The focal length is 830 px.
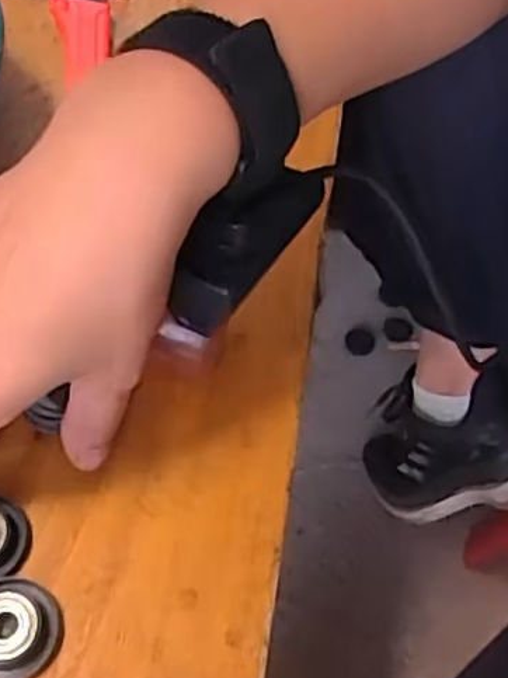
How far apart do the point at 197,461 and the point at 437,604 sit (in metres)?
0.561

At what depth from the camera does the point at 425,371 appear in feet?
2.426

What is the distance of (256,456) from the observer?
32.7cm

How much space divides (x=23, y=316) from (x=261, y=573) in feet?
0.438

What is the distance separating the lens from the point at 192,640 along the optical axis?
0.948 feet

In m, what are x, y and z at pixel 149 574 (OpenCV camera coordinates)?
(-0.037, 0.083, 0.299)

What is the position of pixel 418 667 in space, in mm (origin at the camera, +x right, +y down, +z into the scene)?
(145, 289, 775)

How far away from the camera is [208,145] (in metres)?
0.232

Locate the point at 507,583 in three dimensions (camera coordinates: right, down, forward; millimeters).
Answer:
(235, 226, 817)

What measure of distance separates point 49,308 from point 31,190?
3.5 centimetres

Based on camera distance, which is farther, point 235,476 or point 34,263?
point 235,476

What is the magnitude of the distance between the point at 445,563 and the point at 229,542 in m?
0.579

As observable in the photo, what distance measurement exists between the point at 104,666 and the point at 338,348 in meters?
0.718

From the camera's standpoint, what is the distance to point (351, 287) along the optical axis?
3.304ft

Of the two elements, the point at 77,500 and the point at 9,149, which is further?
the point at 9,149

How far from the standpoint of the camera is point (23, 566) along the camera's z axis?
0.964ft

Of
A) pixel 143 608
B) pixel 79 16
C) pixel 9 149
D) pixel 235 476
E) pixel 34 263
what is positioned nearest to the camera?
pixel 34 263

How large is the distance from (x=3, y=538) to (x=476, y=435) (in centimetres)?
49.5

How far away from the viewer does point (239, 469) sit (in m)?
0.323

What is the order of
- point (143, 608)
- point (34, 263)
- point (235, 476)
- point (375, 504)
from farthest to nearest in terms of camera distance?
point (375, 504)
point (235, 476)
point (143, 608)
point (34, 263)

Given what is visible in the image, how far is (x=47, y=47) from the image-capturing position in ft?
1.547

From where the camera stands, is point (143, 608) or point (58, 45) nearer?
point (143, 608)

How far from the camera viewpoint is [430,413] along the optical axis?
28.89 inches
